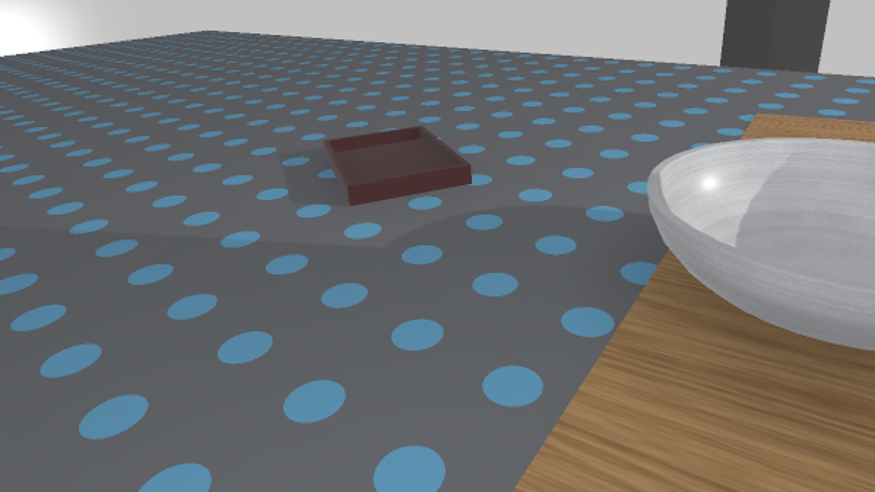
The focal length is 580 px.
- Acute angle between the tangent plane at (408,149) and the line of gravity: 90 degrees
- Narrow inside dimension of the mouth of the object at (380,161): 6.0 centimeters
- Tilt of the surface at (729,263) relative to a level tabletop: 80 degrees
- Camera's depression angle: 27 degrees
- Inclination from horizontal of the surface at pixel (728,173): 65 degrees
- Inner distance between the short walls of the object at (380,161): 8.5 centimeters
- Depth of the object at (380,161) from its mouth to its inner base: 0.8 centimeters
